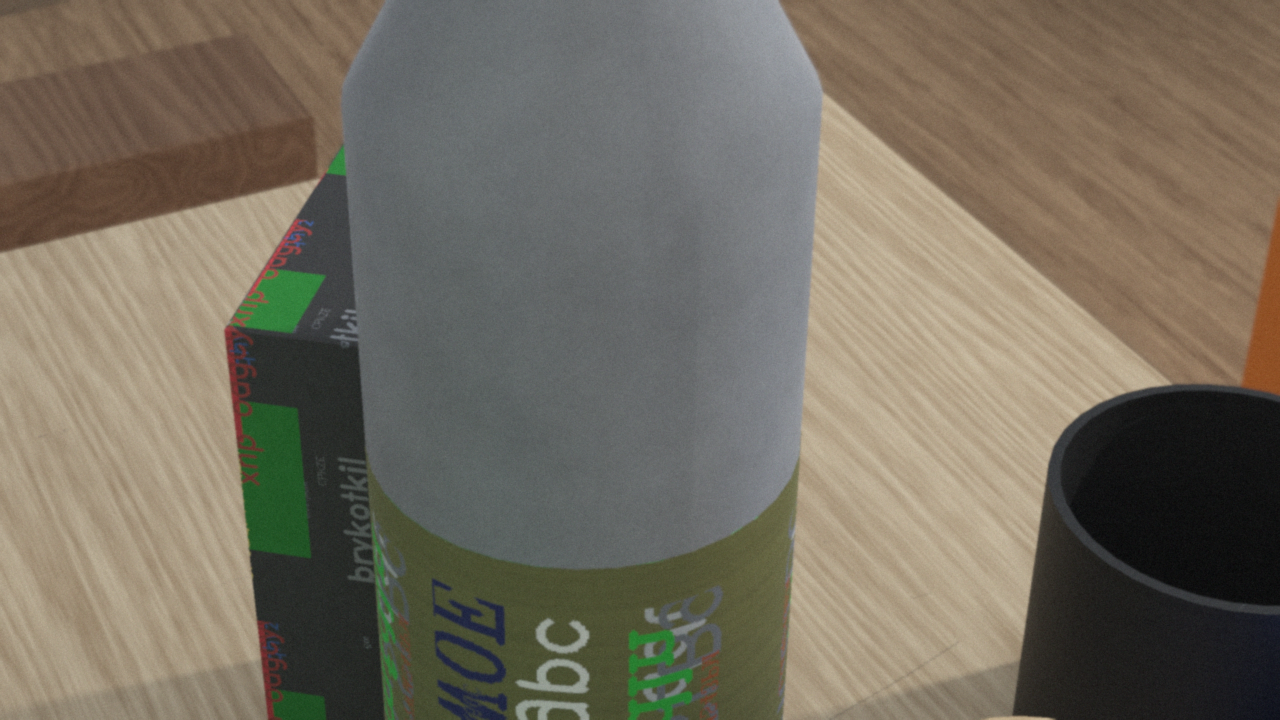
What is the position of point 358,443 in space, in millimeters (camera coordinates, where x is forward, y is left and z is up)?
(483, 60, -18)

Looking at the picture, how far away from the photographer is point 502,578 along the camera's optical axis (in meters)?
0.43

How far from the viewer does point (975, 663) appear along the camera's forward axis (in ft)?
2.07

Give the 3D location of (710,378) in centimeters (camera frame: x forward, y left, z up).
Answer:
(40.7, -1.3, -0.3)

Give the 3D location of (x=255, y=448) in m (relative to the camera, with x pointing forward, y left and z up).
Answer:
(0.490, 0.083, -0.019)

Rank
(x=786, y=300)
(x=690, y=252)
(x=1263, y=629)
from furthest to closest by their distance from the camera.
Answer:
(x=1263, y=629)
(x=786, y=300)
(x=690, y=252)

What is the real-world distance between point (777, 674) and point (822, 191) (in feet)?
1.28

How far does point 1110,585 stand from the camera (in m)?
0.54

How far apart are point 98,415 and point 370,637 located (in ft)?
0.79

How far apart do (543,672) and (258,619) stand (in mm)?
106

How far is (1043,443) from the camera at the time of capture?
2.350ft

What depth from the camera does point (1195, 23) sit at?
298.3cm

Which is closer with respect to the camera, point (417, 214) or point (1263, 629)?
point (417, 214)

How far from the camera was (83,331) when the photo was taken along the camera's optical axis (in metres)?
0.76

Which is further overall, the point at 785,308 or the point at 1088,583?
the point at 1088,583

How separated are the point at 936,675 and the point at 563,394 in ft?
0.85

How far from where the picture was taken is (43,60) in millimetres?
2860

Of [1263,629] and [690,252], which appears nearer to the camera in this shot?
[690,252]

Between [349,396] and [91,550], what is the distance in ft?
0.73

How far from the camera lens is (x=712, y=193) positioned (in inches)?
15.14

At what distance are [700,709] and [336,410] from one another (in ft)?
0.33

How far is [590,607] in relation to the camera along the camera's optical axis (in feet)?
1.41

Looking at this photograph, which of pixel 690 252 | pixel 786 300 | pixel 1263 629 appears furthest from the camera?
pixel 1263 629
